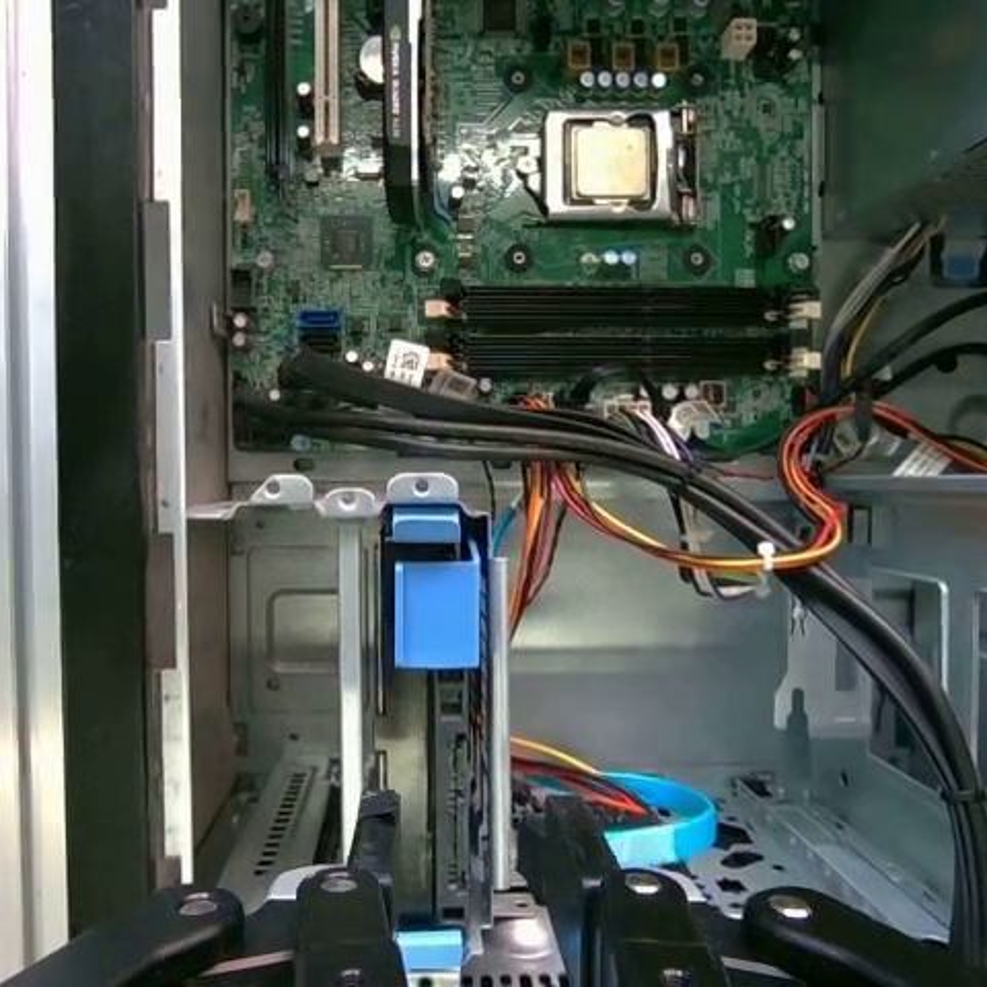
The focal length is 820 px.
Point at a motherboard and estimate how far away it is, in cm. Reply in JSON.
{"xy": [498, 200], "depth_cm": 33.8}
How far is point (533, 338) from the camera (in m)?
0.333
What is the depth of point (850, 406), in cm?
30.6
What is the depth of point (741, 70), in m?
0.341
